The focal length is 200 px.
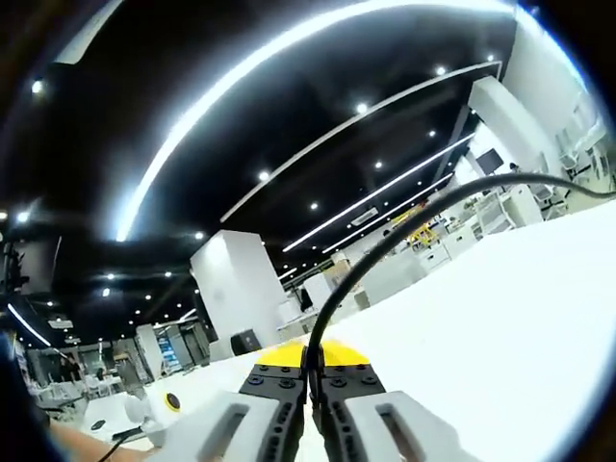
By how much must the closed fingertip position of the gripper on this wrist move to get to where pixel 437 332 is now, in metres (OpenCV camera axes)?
(0.218, 0.104, 0.167)

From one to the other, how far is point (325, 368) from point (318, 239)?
202.79 inches

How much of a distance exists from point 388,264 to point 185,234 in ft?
10.733

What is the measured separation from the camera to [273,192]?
11.211ft

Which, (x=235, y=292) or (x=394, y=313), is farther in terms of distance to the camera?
(x=235, y=292)

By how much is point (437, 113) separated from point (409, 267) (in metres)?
3.642

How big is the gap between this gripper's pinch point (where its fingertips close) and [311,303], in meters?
3.268

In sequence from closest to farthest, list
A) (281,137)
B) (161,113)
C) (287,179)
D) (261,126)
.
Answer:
(161,113)
(261,126)
(281,137)
(287,179)

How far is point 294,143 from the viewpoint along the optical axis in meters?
2.577

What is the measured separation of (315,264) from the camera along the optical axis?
17.556ft

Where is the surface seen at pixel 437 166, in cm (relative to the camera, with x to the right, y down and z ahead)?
(352.3, -218.3, 459.7)

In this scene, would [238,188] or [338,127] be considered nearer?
[338,127]

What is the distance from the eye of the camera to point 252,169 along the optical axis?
2693 mm

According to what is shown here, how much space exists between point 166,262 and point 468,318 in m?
4.583

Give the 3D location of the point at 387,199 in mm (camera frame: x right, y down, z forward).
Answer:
(1967, -1172, 4930)

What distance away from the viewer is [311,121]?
2.323 metres

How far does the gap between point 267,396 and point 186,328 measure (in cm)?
581.3

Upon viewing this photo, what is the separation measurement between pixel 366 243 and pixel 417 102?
11.571ft

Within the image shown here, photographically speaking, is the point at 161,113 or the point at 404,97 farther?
the point at 404,97

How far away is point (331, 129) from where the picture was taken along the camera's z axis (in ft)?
8.483

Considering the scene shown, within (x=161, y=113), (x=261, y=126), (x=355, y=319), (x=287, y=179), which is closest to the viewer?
(x=355, y=319)

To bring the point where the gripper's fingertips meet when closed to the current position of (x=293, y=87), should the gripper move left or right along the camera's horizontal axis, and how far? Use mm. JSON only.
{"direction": "left", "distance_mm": 211}

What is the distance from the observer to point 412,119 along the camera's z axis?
9.517 ft

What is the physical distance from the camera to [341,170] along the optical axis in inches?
143.30

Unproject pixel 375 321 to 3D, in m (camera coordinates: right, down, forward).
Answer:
(0.211, 0.252, 0.610)

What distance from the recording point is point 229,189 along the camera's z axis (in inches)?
110.04

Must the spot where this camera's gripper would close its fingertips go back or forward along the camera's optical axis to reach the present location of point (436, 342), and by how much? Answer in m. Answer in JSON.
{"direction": "forward", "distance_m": 0.137}
